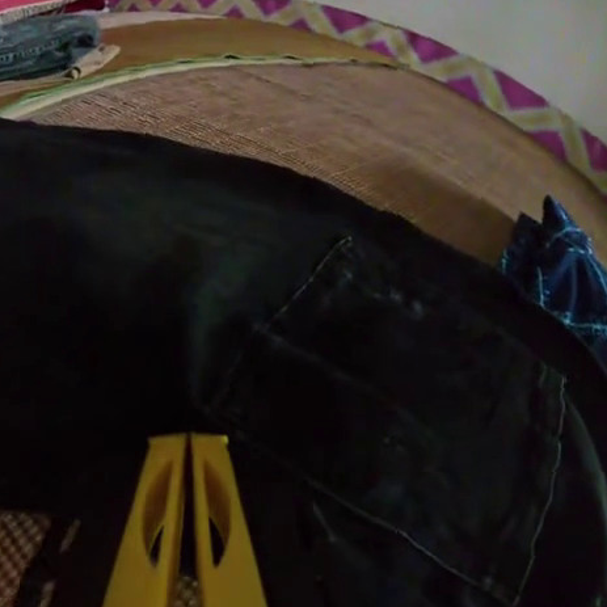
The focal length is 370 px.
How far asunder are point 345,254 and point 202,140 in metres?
0.311

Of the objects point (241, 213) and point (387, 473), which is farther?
point (241, 213)

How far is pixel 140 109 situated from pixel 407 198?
434 millimetres

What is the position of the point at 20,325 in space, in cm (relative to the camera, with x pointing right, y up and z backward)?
(-18.9, -0.2, -20.8)

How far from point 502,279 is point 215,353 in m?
0.268

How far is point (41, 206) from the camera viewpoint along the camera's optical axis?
0.300 m

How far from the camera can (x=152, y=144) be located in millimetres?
425

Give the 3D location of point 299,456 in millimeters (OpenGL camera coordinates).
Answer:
(0, -79, -188)

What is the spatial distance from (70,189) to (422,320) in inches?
13.27

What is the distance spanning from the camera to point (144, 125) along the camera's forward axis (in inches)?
20.63

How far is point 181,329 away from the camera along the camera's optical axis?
0.768 ft

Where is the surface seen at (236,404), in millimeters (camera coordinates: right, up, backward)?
(-37, -57, -205)

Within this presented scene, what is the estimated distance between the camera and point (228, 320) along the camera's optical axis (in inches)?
9.76

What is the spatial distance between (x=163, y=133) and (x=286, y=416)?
0.473 meters

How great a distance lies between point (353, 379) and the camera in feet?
0.760

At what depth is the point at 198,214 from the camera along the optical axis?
32.6 centimetres

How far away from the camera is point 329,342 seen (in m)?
0.251

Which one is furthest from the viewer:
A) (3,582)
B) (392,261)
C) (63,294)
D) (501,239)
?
(501,239)

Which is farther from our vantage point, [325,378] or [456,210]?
[456,210]

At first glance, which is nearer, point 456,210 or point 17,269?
point 17,269

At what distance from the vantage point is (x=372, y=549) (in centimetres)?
16.0

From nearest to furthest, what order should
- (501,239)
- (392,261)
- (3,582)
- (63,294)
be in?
(3,582), (63,294), (392,261), (501,239)

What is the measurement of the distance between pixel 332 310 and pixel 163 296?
11.8 centimetres
